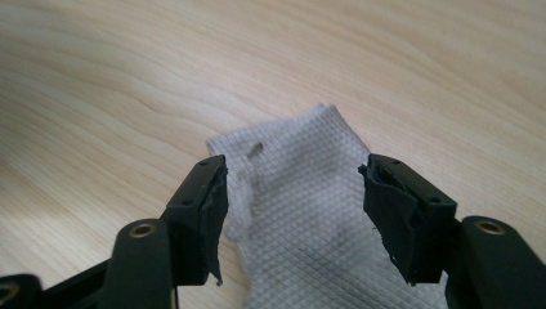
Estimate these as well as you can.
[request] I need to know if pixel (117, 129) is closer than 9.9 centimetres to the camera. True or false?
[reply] false
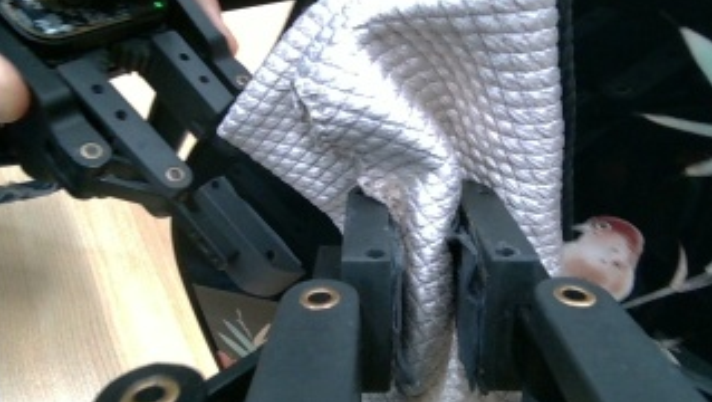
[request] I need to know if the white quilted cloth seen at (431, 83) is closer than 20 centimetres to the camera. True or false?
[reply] true
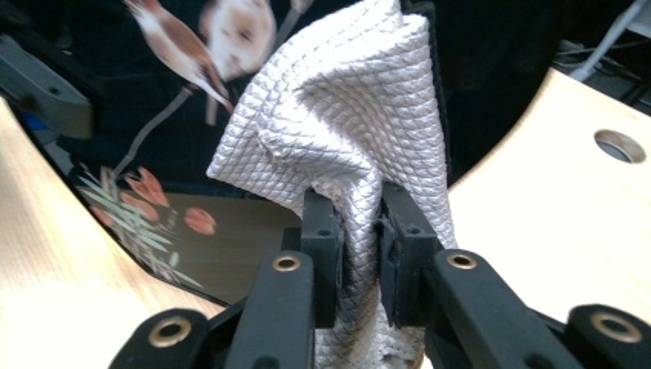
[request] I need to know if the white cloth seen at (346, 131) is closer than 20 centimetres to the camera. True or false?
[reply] true
